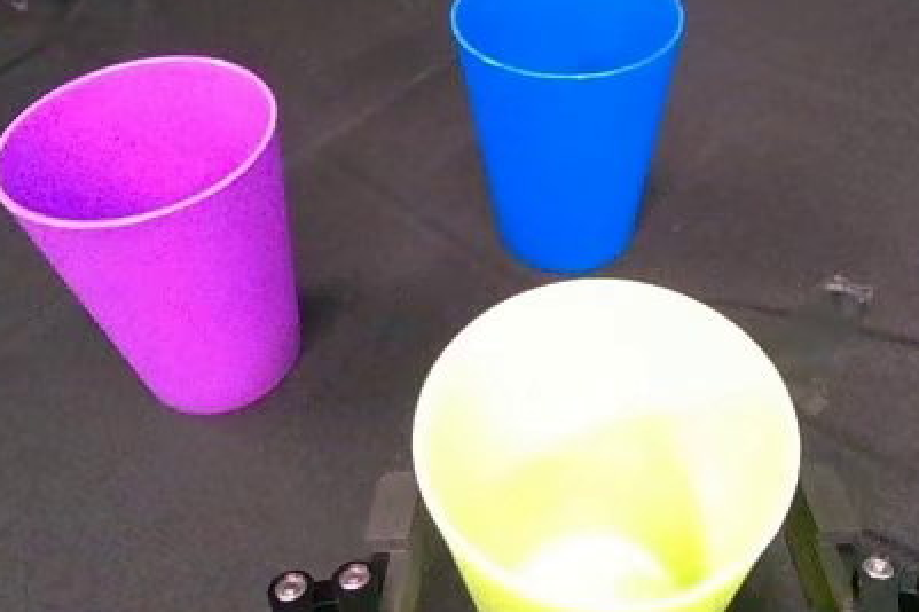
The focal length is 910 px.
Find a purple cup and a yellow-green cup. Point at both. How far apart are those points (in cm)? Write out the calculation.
Purple cup: pixel (136, 173), depth ~ 24.3 cm
Yellow-green cup: pixel (610, 436), depth ~ 18.0 cm
Difference in the image plane ~ 13.5 cm
Depth difference = 24.3 - 18.0 = 6.3 cm
Total distance = sqrt(difference in the image plane**2 + depth difference**2) = sqrt(13.5**2 + 6.3**2) = 14.9 cm
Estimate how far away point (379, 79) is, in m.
0.37
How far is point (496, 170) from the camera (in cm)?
26.6
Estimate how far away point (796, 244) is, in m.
0.30
